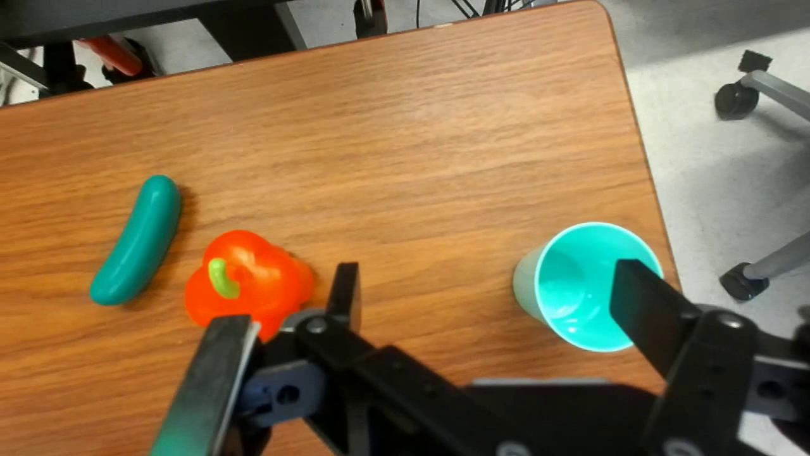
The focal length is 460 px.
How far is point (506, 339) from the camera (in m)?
0.242
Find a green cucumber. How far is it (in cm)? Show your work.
Position in the image: (135, 244)
Edge pixels: (109, 305), (174, 182)
Span in pixels = √((174 - 109)² + (305 - 182)²) = 139 px
Physical span ≈ 6.9 cm
Depth = focal length × physical span / span in pixels = 460 × 6.9 / 139 = 22.8 cm
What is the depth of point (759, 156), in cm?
97.3
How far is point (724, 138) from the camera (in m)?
0.981
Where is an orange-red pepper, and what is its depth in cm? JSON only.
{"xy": [250, 282], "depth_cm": 19.4}
